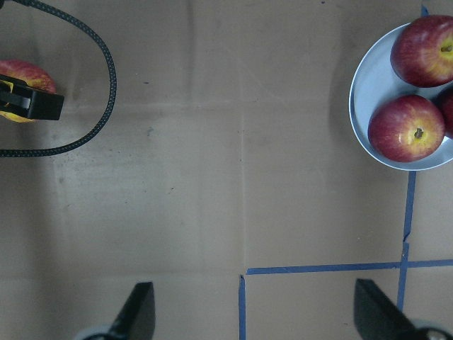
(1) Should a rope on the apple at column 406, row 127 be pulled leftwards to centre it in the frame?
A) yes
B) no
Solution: A
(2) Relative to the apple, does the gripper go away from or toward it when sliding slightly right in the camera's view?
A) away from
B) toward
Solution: B
